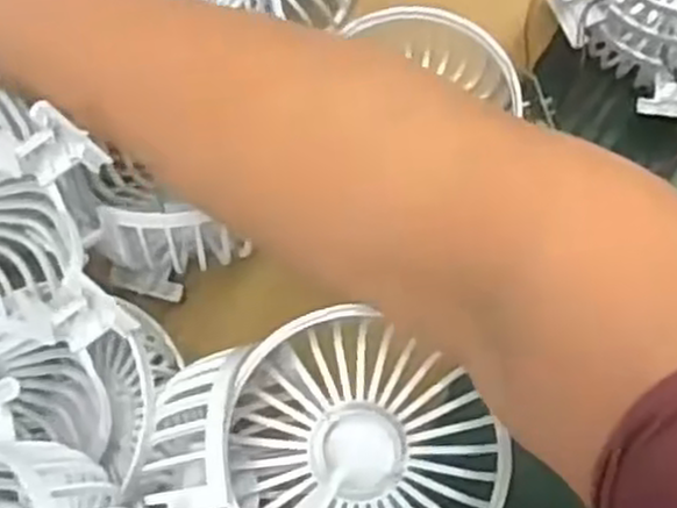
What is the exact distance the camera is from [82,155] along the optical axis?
26.4 centimetres

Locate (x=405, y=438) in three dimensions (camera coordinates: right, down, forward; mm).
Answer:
(22, 62, 298)

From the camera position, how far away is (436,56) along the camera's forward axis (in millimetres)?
391

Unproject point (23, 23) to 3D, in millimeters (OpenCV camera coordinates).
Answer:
(-99, -72, 282)

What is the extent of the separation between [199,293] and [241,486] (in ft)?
0.327

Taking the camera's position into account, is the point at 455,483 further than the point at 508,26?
No

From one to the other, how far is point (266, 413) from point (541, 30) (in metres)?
0.213

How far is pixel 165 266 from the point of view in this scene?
1.193 feet

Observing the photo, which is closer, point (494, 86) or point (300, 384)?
point (300, 384)

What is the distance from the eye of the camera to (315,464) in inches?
11.59

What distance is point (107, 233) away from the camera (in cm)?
29.8

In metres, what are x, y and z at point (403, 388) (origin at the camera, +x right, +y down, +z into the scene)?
(0.022, 0.046, 0.303)

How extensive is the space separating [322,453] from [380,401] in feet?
0.086

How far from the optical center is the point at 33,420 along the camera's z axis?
30.6 centimetres

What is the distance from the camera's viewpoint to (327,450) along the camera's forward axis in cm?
29.6

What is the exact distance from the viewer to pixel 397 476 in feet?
0.967

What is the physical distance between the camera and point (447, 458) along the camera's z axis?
0.296 meters

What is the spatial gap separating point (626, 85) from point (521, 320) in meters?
0.228

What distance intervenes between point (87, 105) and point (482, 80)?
17.4cm

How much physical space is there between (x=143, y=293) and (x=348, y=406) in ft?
0.334

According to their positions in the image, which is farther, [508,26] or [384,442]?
[508,26]
